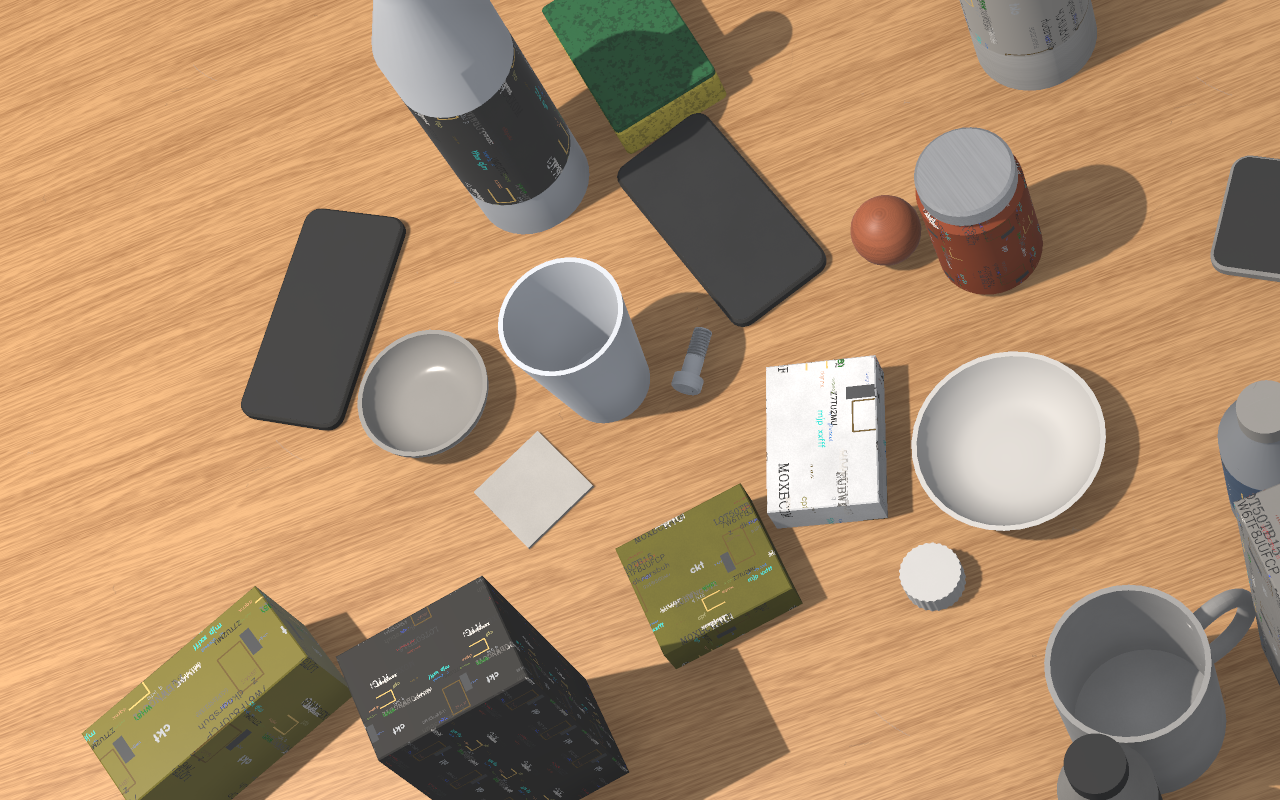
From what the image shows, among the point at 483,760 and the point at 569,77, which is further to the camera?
the point at 569,77

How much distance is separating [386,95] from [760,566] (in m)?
0.460

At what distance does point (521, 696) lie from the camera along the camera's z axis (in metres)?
1.264

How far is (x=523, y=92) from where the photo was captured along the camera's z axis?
4.818ft

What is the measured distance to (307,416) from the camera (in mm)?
1559

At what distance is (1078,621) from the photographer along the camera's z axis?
127.9 centimetres

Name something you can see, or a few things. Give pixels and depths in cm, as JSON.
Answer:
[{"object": "bowl", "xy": [1008, 441], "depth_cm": 141.9}]

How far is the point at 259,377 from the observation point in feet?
5.188

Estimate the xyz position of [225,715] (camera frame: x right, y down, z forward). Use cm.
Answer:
(-24.0, 18.3, 141.3)

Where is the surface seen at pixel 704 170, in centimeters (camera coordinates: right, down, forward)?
(4.1, -14.5, 154.9)

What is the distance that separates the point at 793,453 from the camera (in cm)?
143.0

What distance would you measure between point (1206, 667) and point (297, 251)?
2.228ft

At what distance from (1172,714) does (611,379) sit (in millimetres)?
376

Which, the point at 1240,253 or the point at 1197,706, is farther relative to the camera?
the point at 1240,253

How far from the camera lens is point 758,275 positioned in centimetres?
150.7

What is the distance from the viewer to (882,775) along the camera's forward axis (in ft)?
4.475

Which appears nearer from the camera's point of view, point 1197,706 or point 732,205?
point 1197,706

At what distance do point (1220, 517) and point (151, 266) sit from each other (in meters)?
0.731
